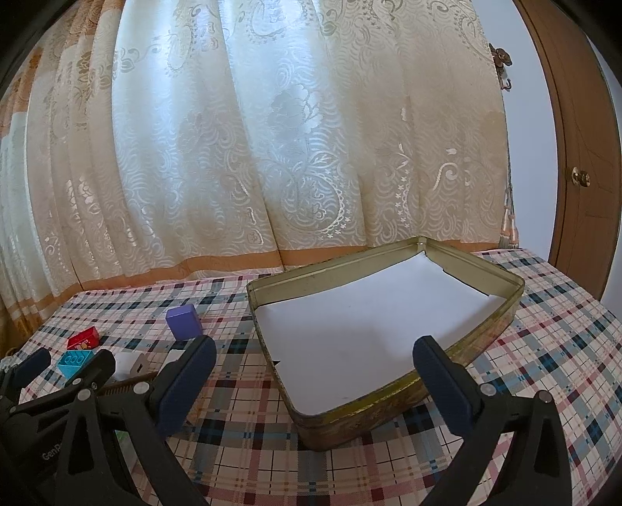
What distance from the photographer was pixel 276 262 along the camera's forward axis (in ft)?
1.362

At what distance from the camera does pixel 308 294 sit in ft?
1.041

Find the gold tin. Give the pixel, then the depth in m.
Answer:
(502,273), 0.234 m

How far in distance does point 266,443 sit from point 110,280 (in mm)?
538

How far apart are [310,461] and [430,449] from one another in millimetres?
86

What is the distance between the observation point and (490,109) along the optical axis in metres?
0.263

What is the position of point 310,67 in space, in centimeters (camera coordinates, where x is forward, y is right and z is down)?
(25.7, -0.6, -29.2)

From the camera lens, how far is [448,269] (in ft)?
1.079

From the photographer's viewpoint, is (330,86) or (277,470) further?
(330,86)

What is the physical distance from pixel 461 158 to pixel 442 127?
63 millimetres

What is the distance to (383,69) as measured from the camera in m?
0.262

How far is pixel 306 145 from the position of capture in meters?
0.322

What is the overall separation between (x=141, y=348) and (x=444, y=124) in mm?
557

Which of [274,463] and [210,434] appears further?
[210,434]

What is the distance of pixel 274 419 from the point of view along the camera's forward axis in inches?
6.46

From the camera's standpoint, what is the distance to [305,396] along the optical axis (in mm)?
178

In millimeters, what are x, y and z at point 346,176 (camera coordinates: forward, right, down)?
(346, 50, -140)

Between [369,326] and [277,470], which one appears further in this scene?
[369,326]
